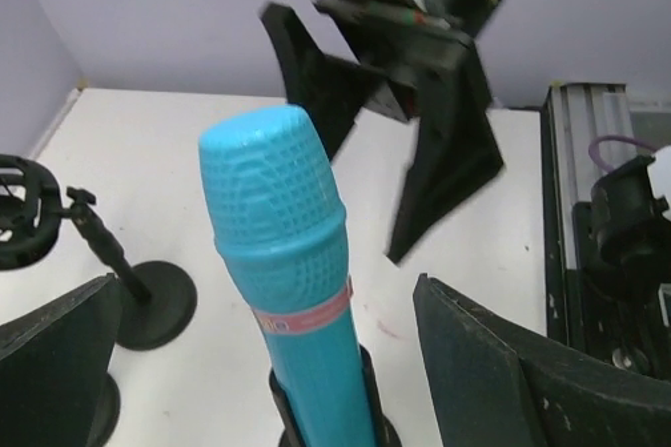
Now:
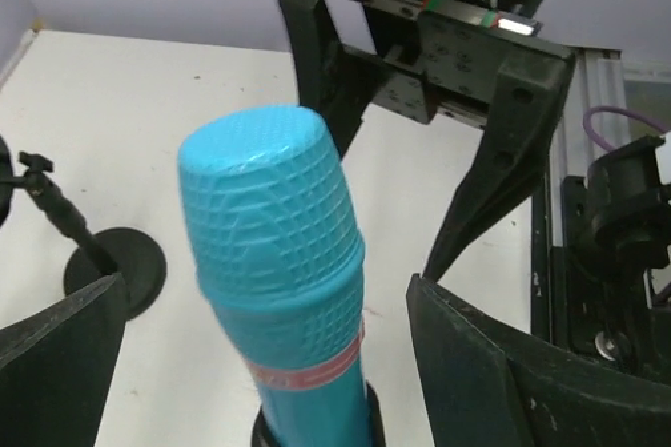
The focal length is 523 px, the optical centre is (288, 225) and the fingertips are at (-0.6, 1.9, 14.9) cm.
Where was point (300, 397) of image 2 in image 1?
[298, 340]
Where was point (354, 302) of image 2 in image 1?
[338, 255]
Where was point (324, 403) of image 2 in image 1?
[319, 348]
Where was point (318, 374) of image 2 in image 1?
[312, 318]
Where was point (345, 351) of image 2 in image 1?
[334, 300]
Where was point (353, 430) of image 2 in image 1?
[349, 382]
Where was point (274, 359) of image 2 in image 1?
[275, 302]
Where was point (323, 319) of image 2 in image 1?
[311, 265]
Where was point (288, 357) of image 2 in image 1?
[285, 298]
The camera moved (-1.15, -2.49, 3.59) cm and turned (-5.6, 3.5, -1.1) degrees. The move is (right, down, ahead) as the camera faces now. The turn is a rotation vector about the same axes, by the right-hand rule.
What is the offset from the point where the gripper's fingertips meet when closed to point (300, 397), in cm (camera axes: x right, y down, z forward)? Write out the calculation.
In image 1: (298, 340)
Lens distortion: small
With the camera's turn undone = (298, 340) rotated by (5.6, -3.5, 1.1) degrees = (264, 287)
Disparity in y = 287 − 397 = -110 px
Pixels from centre = 287 − 225 = 62 px
Depth = (focal length × move down − pixels from centre × move ahead) / disparity = (523 × (-2.49) − 62 × 3.59) / (-110) = (-1302.27 − 222.58) / (-110) = -1524.85 / (-110) = 13.9 cm
Right of the camera = (x − centre x) × depth / focal length = (300 − 288) × 13.9 / 523 = 0.3 cm
Down from the camera = (y − centre y) × depth / focal length = (397 − 225) × 13.9 / 523 = 4.6 cm
From the fingertips = (right, down, depth) − fingertips = (0.3, 4.6, 13.9) − (-0.6, 1.9, 14.9) = (0.9, 2.7, -1.0) cm
If I closed now, would that point be between the fingertips? maybe
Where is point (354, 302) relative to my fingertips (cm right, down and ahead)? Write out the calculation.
In image 1: (338, 255)
Lens distortion: small
With the camera's turn undone = (338, 255) rotated by (5.6, -3.5, 1.1) degrees = (306, 204)
Disparity in y = 204 − 302 = -98 px
Pixels from centre = 204 − 225 = -21 px
Depth = (focal length × move down − pixels from centre × move ahead) / disparity = (523 × (-2.49) − (-21) × 3.59) / (-98) = (-1302.27 − (-75.39)) / (-98) = -1226.88 / (-98) = 12.5 cm
Right of the camera = (x − centre x) × depth / focal length = (354 − 288) × 12.5 / 523 = 1.6 cm
Down from the camera = (y − centre y) × depth / focal length = (302 − 225) × 12.5 / 523 = 1.8 cm
From the fingertips = (right, down, depth) − fingertips = (1.6, 1.8, 12.5) − (-0.6, 1.9, 14.9) = (2.2, -0.1, -2.4) cm
If I closed now, would that point be between the fingertips? no
